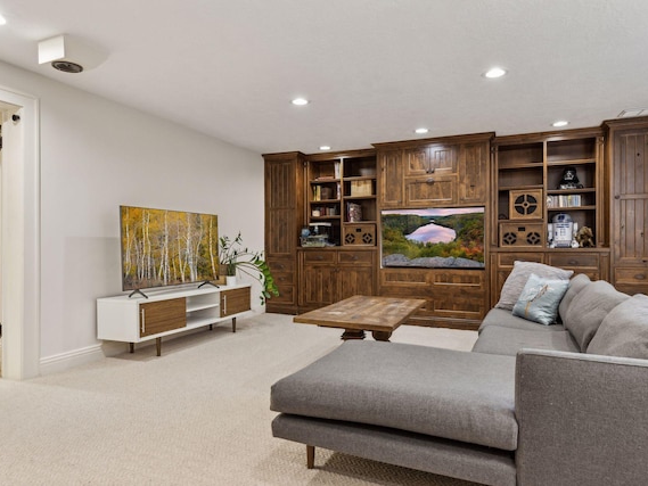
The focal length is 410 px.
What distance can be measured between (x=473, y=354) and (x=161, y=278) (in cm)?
310

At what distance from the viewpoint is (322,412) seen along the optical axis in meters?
1.69

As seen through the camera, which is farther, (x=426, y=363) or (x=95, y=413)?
(x=95, y=413)

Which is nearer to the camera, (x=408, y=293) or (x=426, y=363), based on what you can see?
(x=426, y=363)

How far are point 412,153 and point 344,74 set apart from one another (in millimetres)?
2400

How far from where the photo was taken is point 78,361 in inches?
139

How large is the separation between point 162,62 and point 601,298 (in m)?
3.31

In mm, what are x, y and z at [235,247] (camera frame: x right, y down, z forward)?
(-1215, 62, 5549)

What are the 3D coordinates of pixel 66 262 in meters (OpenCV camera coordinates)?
(-2.19, 0.16, 3.46)

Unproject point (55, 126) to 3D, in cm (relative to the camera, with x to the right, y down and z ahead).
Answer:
(-225, -97, 340)

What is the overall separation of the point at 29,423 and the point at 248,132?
3.61 metres

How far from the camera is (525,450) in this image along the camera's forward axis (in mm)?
1366

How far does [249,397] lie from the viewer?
110 inches

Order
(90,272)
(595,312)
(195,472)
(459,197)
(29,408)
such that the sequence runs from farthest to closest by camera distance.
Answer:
(459,197) > (90,272) > (29,408) > (595,312) > (195,472)

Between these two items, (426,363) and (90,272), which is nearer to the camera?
(426,363)

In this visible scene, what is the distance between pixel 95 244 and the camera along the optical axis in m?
3.70

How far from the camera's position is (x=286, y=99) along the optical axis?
12.4 ft

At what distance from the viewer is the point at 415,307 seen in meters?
3.55

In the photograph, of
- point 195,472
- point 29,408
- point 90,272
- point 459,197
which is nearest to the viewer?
point 195,472

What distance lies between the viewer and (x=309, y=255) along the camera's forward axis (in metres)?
5.98

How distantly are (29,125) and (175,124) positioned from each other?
62.0 inches

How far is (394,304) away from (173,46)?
2.73 m

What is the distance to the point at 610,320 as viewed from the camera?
182cm
